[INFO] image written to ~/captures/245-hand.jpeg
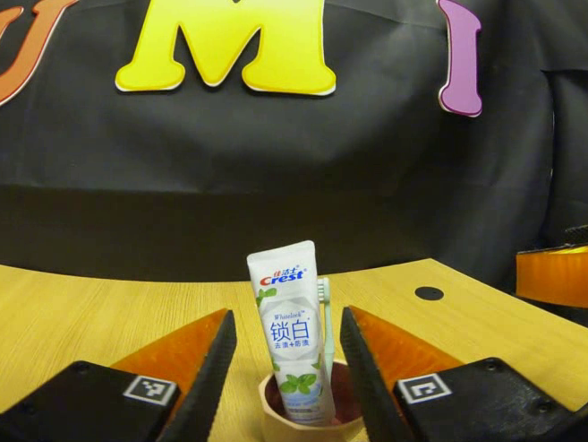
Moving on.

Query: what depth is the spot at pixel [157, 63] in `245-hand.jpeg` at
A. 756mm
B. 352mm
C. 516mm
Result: B
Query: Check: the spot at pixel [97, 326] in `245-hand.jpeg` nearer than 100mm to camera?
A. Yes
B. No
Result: B
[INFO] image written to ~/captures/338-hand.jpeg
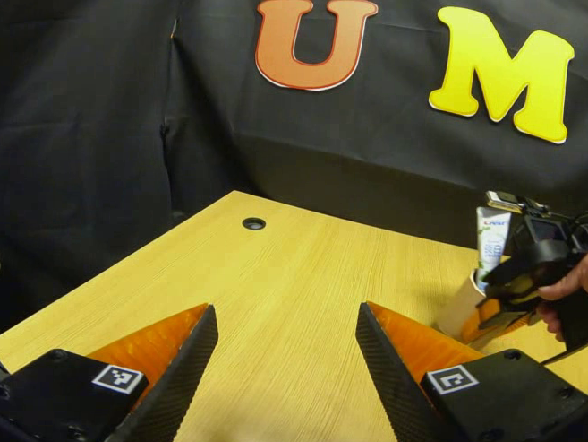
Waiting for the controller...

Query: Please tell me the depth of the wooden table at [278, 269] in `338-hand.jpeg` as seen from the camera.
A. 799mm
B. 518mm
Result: B
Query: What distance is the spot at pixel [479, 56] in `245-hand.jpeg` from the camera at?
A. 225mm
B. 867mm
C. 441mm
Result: C
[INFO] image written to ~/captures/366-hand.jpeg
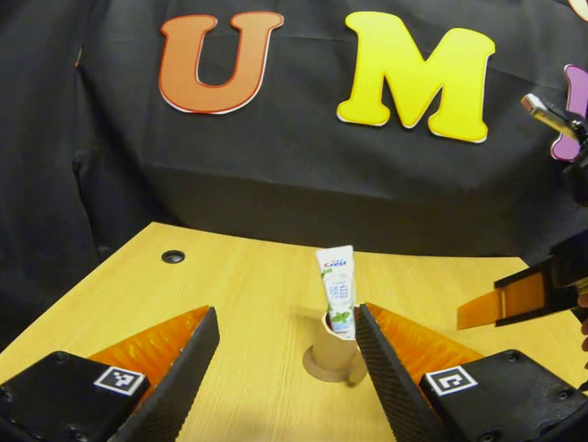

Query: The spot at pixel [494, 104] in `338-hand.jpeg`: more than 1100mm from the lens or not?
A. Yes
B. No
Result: B
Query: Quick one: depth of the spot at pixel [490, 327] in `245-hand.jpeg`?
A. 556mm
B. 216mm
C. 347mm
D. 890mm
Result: C
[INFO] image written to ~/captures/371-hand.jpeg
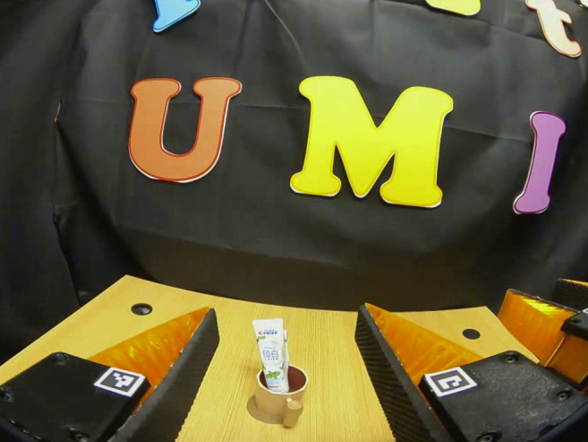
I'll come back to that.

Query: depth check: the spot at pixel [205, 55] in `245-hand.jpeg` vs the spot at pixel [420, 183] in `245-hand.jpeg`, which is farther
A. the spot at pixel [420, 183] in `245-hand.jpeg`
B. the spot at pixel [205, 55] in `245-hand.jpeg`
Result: A
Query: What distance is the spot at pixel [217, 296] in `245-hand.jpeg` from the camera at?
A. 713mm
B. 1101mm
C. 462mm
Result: C
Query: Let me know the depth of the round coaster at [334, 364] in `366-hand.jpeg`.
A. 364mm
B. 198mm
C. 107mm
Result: A
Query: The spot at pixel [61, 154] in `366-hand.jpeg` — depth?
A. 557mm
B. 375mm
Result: A
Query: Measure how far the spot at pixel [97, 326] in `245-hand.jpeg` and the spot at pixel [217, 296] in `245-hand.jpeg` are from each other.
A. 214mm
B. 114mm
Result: A
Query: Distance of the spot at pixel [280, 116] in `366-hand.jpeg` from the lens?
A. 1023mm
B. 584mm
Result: B
